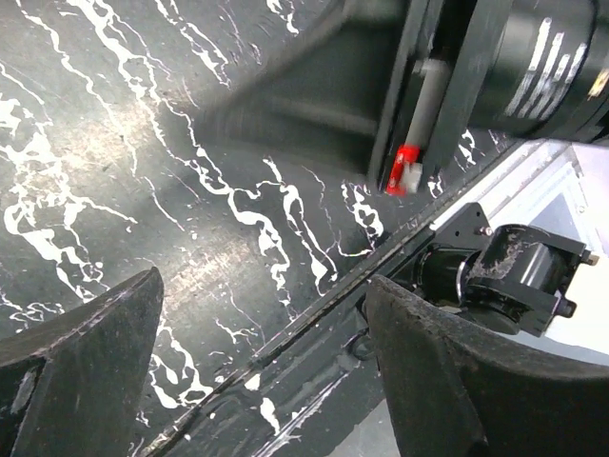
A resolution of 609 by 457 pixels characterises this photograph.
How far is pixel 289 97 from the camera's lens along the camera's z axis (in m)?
0.163

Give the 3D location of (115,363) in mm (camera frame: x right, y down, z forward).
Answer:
(-51, 36, 105)

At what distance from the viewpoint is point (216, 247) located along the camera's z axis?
1.150 feet

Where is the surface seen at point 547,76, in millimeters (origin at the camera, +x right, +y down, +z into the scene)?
(82, -51, 146)

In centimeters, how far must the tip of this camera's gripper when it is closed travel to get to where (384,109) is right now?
7.8

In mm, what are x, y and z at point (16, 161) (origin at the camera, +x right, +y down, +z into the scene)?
(-208, -49, 277)

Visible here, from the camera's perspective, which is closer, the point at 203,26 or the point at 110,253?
the point at 110,253

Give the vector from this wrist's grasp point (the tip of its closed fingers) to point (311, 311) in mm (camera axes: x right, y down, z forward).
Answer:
(21, 60, 249)

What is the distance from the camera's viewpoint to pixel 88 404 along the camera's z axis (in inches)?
3.49

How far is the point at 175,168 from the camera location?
0.333 m

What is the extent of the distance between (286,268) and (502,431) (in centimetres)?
32.1

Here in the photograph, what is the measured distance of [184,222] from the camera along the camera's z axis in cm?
33.7

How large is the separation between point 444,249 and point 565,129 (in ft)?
0.974

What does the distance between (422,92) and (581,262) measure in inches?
10.85

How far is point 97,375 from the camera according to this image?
0.308 ft

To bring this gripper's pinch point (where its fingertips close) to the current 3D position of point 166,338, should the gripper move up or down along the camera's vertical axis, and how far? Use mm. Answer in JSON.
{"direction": "down", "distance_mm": 71}

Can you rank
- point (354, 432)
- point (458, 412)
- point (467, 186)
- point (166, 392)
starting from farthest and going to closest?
1. point (467, 186)
2. point (354, 432)
3. point (166, 392)
4. point (458, 412)

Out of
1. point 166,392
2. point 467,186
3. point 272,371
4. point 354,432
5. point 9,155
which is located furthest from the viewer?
point 467,186

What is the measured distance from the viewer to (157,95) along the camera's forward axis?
0.325 m

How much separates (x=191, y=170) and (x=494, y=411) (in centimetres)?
30.8

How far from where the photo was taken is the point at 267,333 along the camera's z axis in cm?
37.5

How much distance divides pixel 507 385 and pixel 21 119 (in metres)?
0.334

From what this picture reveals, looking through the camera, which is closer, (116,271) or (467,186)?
(116,271)

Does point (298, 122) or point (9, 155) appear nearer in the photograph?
point (298, 122)

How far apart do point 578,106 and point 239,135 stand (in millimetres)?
126

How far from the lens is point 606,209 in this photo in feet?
1.972

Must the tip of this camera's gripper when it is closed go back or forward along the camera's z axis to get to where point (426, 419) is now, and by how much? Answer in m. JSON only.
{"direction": "back", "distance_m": 0.051}
